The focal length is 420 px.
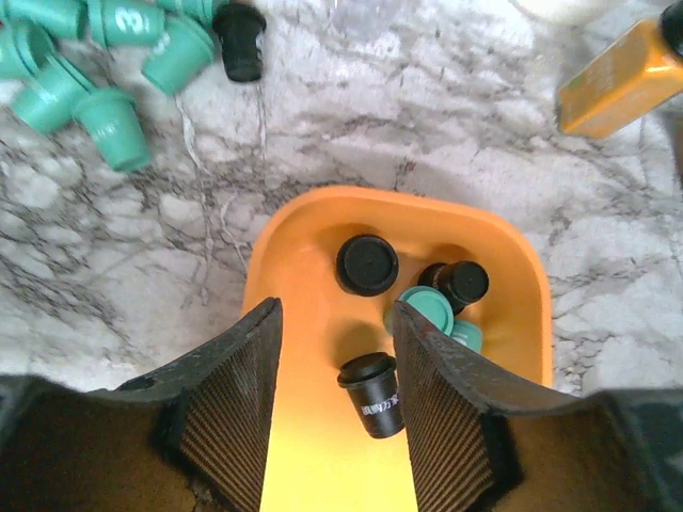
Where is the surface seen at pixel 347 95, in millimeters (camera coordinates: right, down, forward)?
(5, -119, 305)

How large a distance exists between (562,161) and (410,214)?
17.5 cm

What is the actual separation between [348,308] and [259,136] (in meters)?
0.132

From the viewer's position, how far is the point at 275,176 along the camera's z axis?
283 millimetres

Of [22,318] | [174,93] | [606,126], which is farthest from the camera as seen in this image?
[606,126]

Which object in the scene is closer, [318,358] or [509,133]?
[318,358]

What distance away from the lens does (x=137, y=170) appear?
10.47 inches

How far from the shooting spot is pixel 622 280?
1.043 ft

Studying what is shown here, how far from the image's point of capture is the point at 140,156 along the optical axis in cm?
24.9

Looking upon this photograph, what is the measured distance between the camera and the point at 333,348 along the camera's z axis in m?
0.263

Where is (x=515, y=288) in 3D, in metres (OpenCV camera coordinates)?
(0.103, 0.018, 0.245)

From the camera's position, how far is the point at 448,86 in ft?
1.060

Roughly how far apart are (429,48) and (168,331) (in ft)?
0.927

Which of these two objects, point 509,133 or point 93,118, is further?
point 509,133

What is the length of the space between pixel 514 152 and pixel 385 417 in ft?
0.728

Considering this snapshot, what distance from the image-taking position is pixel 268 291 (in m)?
0.251

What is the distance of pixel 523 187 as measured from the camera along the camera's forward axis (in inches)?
12.51
